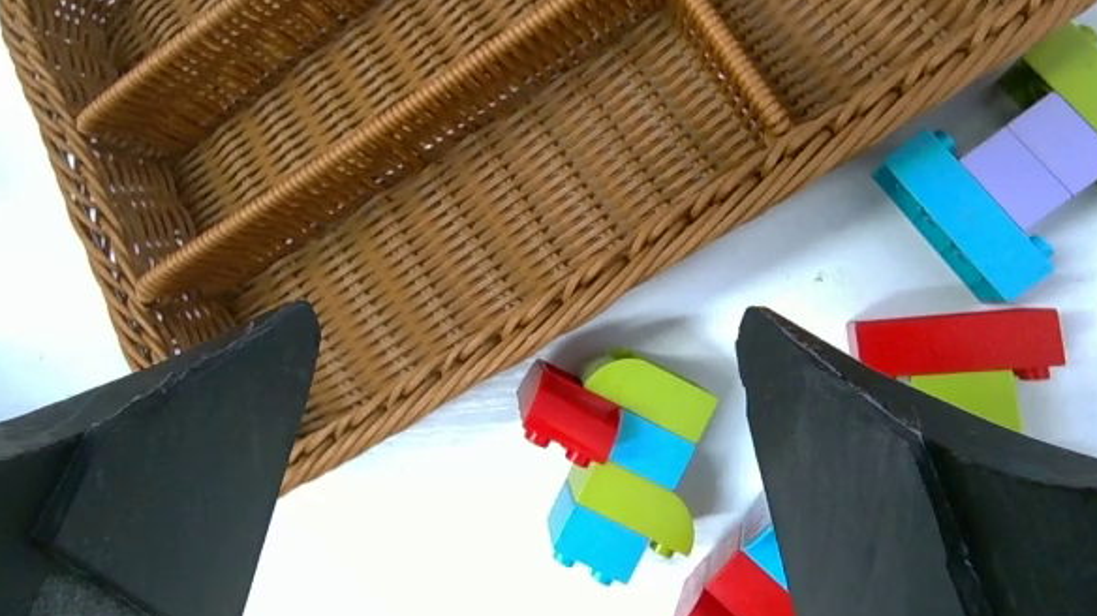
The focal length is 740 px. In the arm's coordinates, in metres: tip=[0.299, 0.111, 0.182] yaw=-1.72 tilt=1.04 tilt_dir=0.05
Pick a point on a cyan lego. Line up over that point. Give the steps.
Cyan lego: pixel (1000, 263)
Going straight down, the gripper lands at: (669, 326)
Offset right in the picture ≈ 0.117 m
Offset up in the picture ≈ 0.022 m
Picture right, in the arm's axes = (cos(yaw), sin(yaw)) = (cos(-1.72), sin(-1.72)) = (-0.149, -0.989)
Picture up, in the arm's axes = (-sin(yaw), cos(yaw)) = (0.989, -0.149)
Move = offset right × picture right + offset up × picture up = 0.117 × (-0.149, -0.989) + 0.022 × (0.989, -0.149) = (0.004, -0.119) m
New position = tip + move = (0.299, 0.111) + (0.004, -0.119) = (0.303, -0.008) m
Length of the move = √(0.004² + (-0.119)²) = 0.119 m
Lined up already (within 0.02 m)? 0.119 ≥ 0.02, so no
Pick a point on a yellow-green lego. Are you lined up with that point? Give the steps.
Yellow-green lego: pixel (637, 504)
Going straight down, the gripper lands at: (669, 326)
Offset right in the picture ≈ -0.008 m
Offset up in the picture ≈ -0.066 m
Picture right, in the arm's axes = (cos(yaw), sin(yaw)) = (cos(-1.72), sin(-1.72)) = (-0.149, -0.989)
Picture up, in the arm's axes = (-sin(yaw), cos(yaw)) = (0.989, -0.149)
Move = offset right × picture right + offset up × picture up = -0.008 × (-0.149, -0.989) + (-0.066) × (0.989, -0.149) = (-0.064, 0.018) m
New position = tip + move = (0.299, 0.111) + (-0.064, 0.018) = (0.235, 0.129) m
Length of the move = √((-0.064)² + 0.018²) = 0.066 m
Lined up (within 0.02 m)? 0.066 ≥ 0.02, so no
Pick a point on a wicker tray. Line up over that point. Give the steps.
Wicker tray: pixel (245, 47)
Going straight down, the gripper lands at: (669, 326)
Offset right in the picture ≈ -0.184 m
Offset up in the picture ≈ 0.126 m
Picture right, in the arm's axes = (cos(yaw), sin(yaw)) = (cos(-1.72), sin(-1.72)) = (-0.149, -0.989)
Picture up, in the arm's axes = (-sin(yaw), cos(yaw)) = (0.989, -0.149)
Move = offset right × picture right + offset up × picture up = -0.184 × (-0.149, -0.989) + 0.126 × (0.989, -0.149) = (0.152, 0.163) m
New position = tip + move = (0.299, 0.111) + (0.152, 0.163) = (0.451, 0.274) m
Length of the move = √(0.152² + 0.163²) = 0.223 m
Lined up already (within 0.02 m)? 0.223 ≥ 0.02, so no
